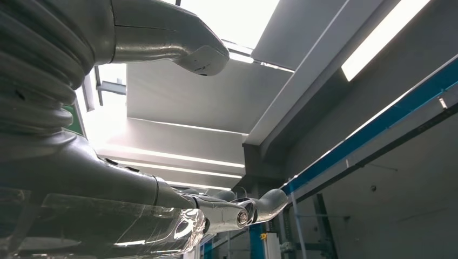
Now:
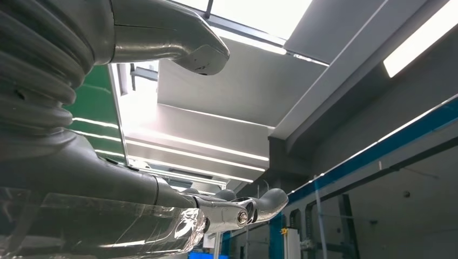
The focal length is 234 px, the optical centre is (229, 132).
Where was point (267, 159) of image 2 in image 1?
[242, 166]
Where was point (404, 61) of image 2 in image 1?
[359, 65]
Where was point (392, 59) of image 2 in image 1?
[349, 64]
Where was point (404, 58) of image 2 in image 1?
[358, 62]
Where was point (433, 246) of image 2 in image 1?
[399, 234]
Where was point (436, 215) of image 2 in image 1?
[398, 204]
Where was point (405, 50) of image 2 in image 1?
[359, 56]
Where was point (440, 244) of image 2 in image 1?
[404, 231]
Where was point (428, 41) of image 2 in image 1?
[377, 48]
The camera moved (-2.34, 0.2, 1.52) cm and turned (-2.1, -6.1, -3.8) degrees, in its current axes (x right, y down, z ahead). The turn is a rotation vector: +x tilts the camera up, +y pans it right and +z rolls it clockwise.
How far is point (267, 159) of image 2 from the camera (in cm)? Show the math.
Match in image 1: (242, 166)
Lens distortion: small
With the camera's turn undone = (242, 166) rotated by (2.1, 6.1, 3.8) degrees = (265, 159)
Disparity in x = 265 - 267 = -2 px, too small to triangulate
Estimated depth ≈ 369.3 cm
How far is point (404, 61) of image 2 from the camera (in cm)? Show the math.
Match in image 1: (359, 65)
Lens distortion: small
With the camera's turn undone = (359, 65) rotated by (2.1, 6.1, 3.8) degrees = (400, 61)
Disparity in x = 400 - 404 = -4 px, too small to triangulate
Estimated depth ≈ 167.6 cm
